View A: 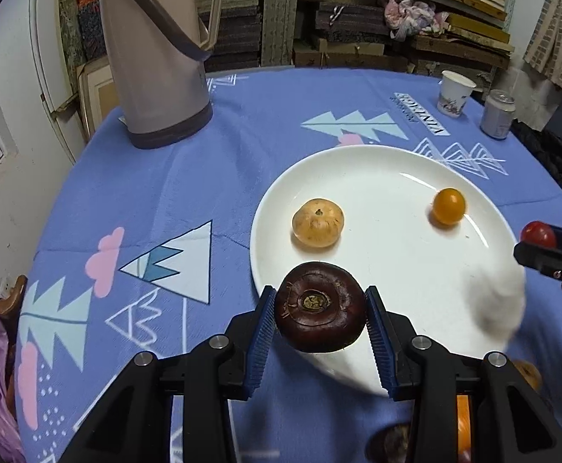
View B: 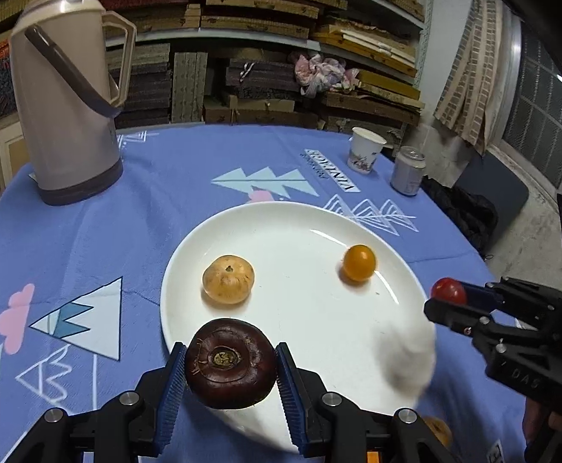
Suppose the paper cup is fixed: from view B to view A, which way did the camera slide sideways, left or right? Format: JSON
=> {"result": "left"}
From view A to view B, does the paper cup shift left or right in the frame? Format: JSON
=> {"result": "left"}
